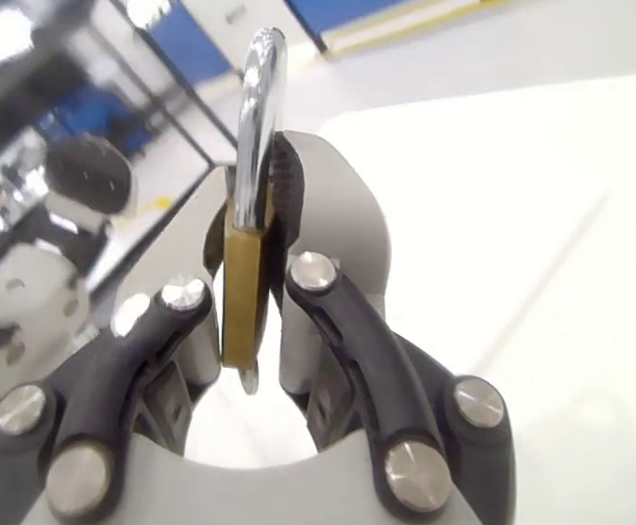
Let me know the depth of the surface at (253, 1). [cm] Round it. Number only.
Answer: 342
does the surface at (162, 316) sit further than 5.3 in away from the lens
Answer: No.
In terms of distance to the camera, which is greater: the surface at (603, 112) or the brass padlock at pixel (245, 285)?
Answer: surface at (603, 112)
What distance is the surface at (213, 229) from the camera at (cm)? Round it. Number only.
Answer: 10
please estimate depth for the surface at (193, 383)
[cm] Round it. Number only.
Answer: 9
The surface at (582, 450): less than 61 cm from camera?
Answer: Yes.
